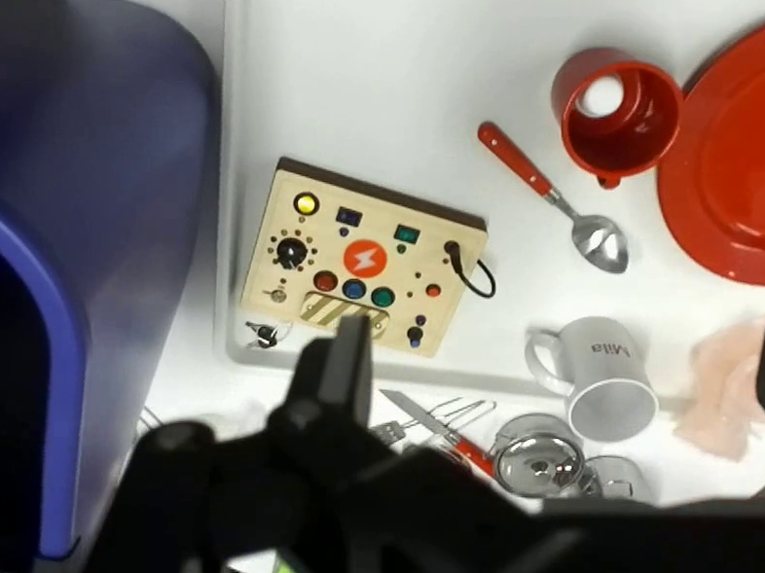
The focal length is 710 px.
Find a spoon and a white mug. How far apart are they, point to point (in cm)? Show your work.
Spoon: pixel (598, 236), depth ~ 65.9 cm
White mug: pixel (598, 376), depth ~ 64.5 cm
Gap in the image plane ~ 12.6 cm
Depth gap = 65.9 - 64.5 = 1.4 cm
Total distance = sqrt(gap in the image plane**2 + depth gap**2) = sqrt(12.6**2 + 1.4**2) = 12.7 cm
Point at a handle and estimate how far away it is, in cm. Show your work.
Location: (493, 139)
Edge pixels: (480, 125), (548, 193)
Span in pixels = sqrt((548 - 480)**2 + (193 - 125)**2) = 96 px
Real span ~ 8.7 cm
Depth = focal length * real span / span in pixels = 710 * 8.7 / 96 = 64.3 cm
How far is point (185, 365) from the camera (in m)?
0.742
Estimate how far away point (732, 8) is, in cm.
57.4
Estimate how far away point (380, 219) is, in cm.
63.1
